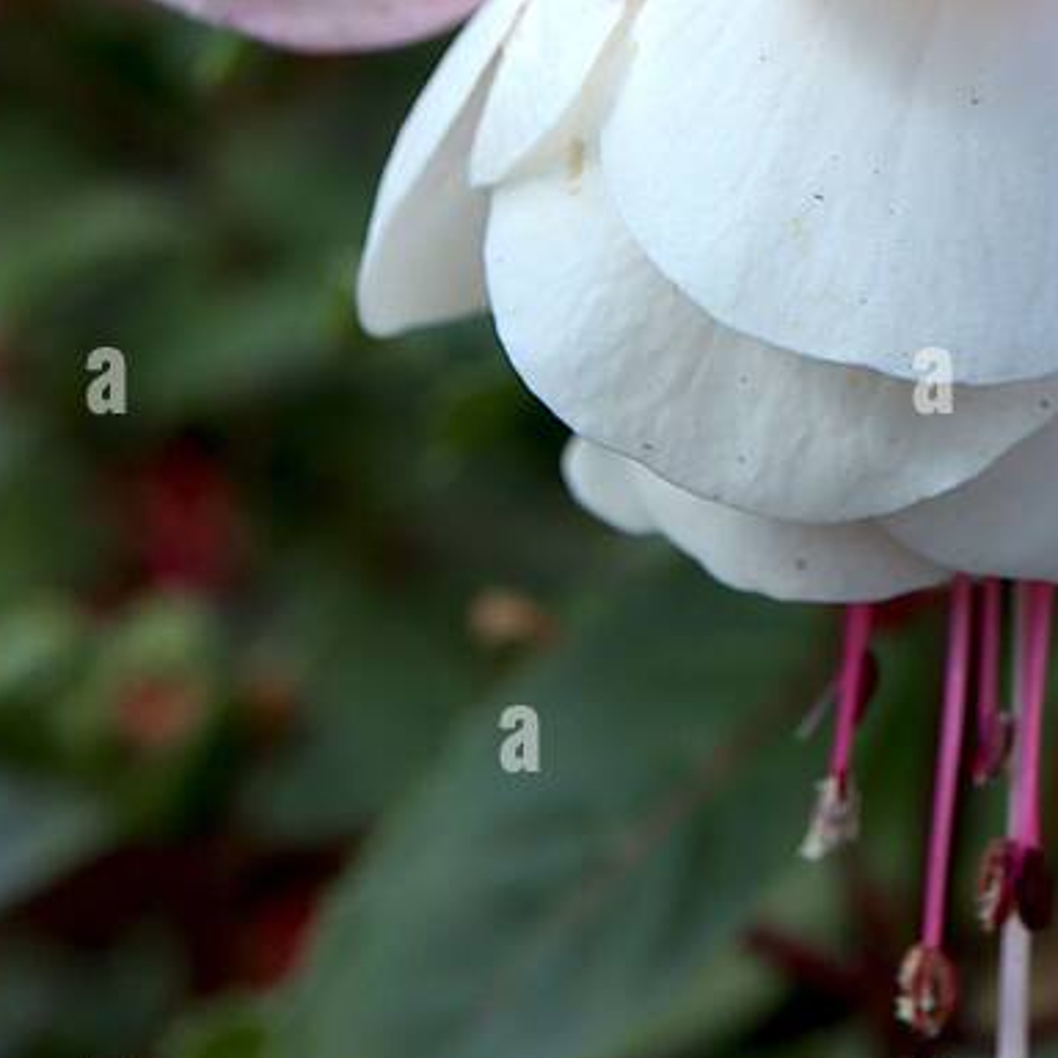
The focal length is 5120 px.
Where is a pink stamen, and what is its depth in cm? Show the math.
Pixel: (949, 770)
Endpoints: (932, 951), (962, 582)
Size in pixels = sqrt((962 - 932)**2 + (951 - 582)**2) = 370 px
Real size ~ 1.5 cm
Depth = focal length * real size / size in pixels = 5120 * 1.5 / 370 = 20.8 cm
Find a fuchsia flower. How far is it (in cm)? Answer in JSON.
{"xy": [940, 64], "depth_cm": 19.1}
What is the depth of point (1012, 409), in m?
0.190
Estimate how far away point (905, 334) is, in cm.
18.7
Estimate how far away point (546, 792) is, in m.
0.274
